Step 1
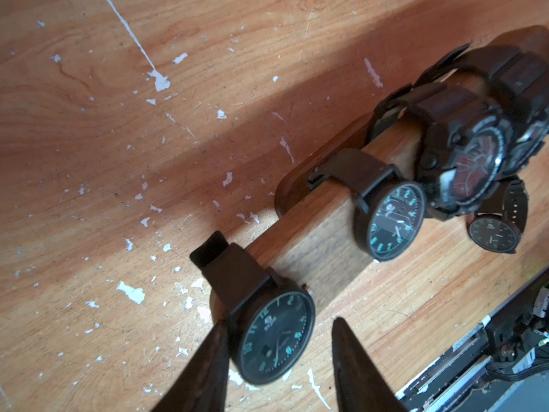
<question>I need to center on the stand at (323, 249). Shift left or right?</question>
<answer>Right</answer>
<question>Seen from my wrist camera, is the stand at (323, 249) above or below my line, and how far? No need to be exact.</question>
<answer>2 cm up</answer>
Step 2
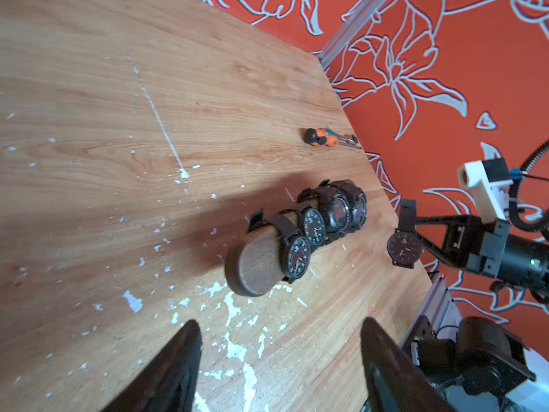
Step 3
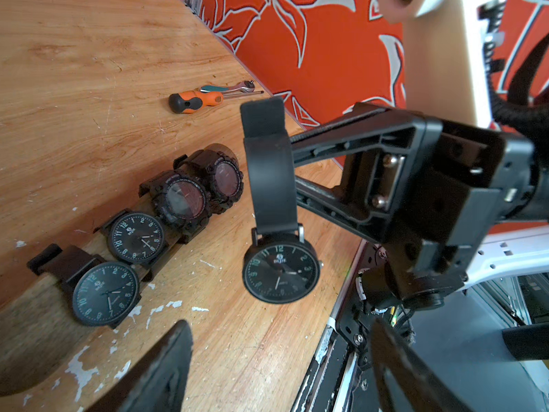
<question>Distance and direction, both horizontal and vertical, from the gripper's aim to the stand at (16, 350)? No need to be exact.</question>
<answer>15 cm left, then 5 cm down</answer>
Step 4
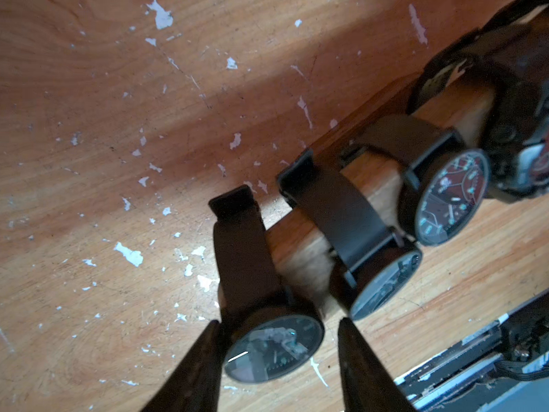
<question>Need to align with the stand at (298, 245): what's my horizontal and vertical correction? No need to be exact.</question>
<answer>1 cm right, then 4 cm up</answer>
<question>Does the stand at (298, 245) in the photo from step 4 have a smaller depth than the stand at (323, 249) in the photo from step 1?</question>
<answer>Yep</answer>
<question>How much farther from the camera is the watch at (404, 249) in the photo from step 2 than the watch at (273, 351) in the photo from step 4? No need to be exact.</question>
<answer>24 cm</answer>
